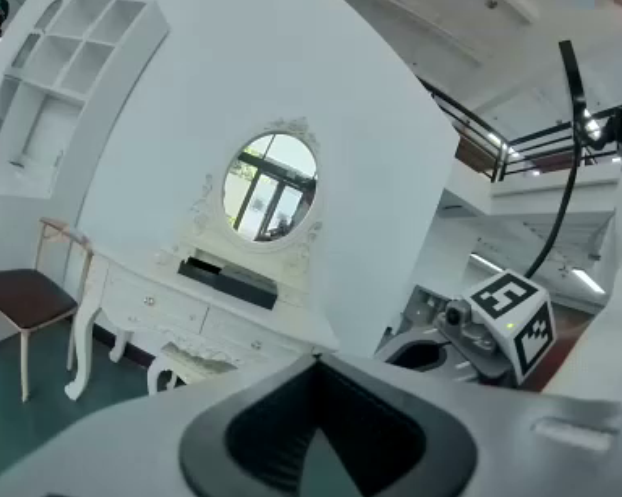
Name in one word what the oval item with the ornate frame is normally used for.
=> Reflection
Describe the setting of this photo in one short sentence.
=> It is a large indoor room with white walls, a dark green floor and an upper level with black railings.
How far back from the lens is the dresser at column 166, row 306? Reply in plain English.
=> Roughly 0.79 m from the viewpoint.
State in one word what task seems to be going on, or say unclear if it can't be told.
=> Unclear
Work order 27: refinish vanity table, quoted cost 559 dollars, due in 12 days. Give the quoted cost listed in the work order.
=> 559 dollars
